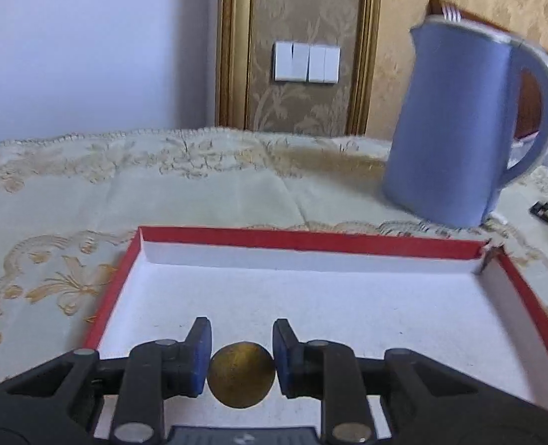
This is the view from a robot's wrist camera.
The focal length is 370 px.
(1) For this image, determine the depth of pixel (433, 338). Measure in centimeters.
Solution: 25.1 centimeters.
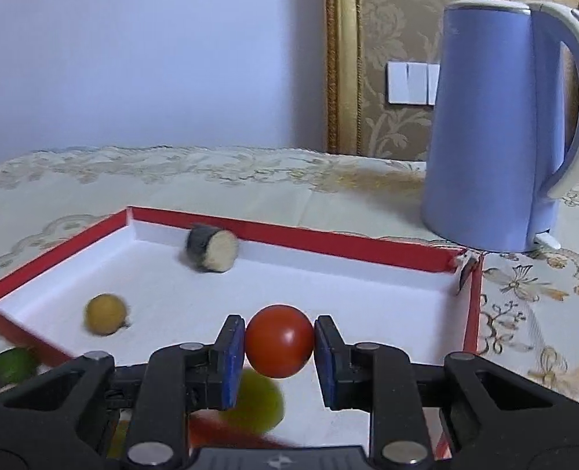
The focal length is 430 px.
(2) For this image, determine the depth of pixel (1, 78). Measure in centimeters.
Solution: 98.1 centimeters.
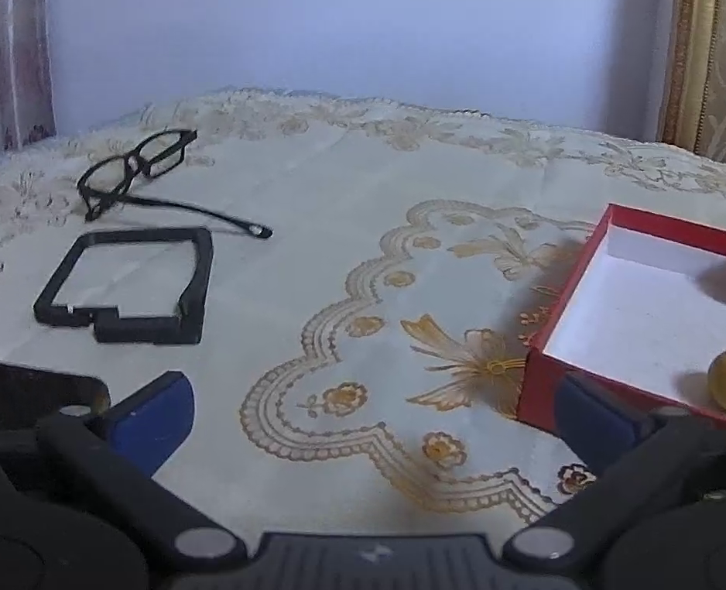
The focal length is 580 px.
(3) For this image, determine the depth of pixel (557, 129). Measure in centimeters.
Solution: 64.5 centimeters.
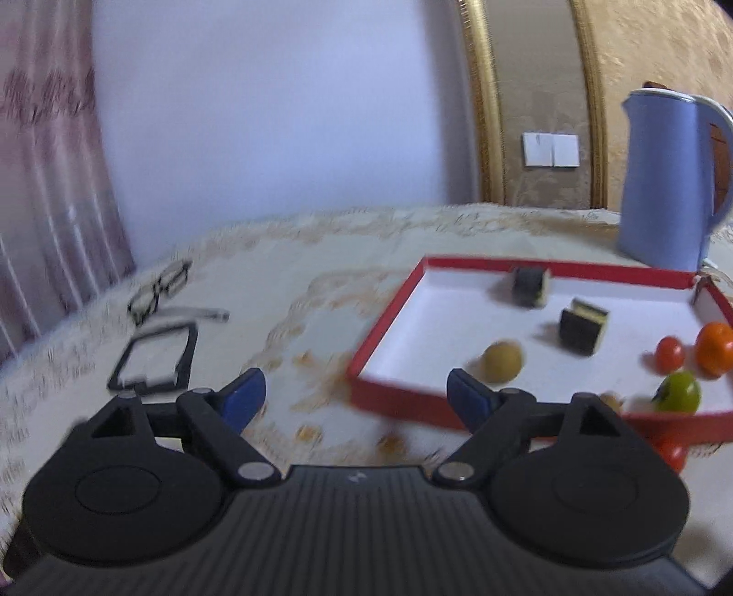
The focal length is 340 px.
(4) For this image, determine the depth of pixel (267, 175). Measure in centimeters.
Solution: 95.4 centimeters.
